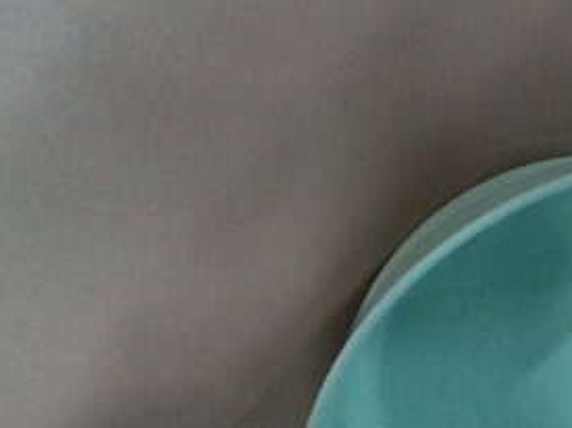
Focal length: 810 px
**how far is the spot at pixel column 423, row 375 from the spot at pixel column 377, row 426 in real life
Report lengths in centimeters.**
approximately 1.5 cm

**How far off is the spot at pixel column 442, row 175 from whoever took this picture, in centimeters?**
approximately 16.0 cm

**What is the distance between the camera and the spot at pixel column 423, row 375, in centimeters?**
approximately 17.3 cm

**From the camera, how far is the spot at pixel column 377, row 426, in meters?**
approximately 0.175 m

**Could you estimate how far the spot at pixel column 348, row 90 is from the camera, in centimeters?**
approximately 15.5 cm

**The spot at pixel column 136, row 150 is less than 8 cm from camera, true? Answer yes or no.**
no

